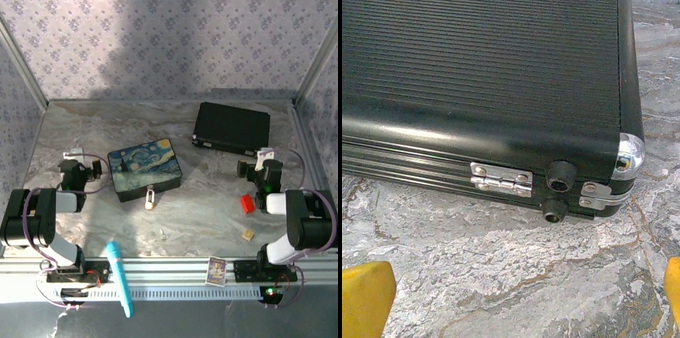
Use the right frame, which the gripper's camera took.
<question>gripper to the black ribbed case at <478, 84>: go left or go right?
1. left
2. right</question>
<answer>1. left</answer>
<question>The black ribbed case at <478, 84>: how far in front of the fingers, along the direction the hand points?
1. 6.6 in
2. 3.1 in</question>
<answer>2. 3.1 in</answer>
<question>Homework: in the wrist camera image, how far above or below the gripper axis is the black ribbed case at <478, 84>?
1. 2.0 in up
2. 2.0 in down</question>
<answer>1. 2.0 in up</answer>
